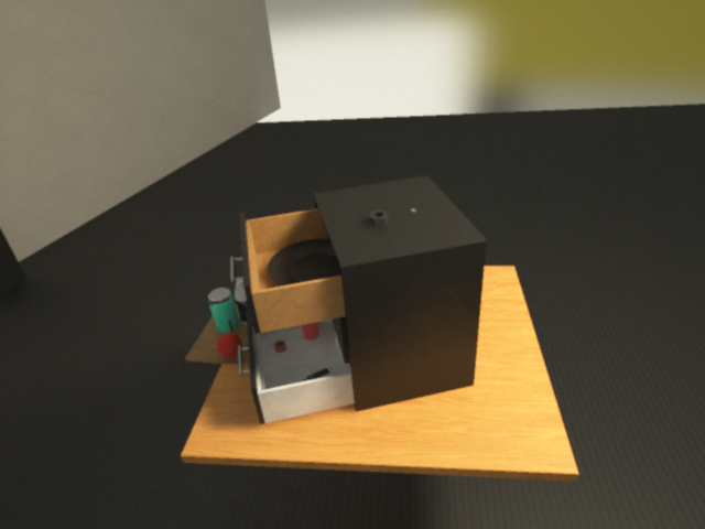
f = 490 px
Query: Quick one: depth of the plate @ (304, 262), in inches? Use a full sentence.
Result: The range from the camera to the plate @ (304, 262) is 48.8 inches.
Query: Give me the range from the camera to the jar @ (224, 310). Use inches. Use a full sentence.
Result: As far as I can tell, the jar @ (224, 310) is 56.6 inches from the camera.
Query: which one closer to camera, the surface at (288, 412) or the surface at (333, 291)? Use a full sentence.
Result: In the depth comparison of the surface at (288, 412) and the surface at (333, 291), the closer one is the surface at (333, 291).
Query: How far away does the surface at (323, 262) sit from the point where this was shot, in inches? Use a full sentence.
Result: In this image, the depth of the surface at (323, 262) is roughly 48.6 inches.
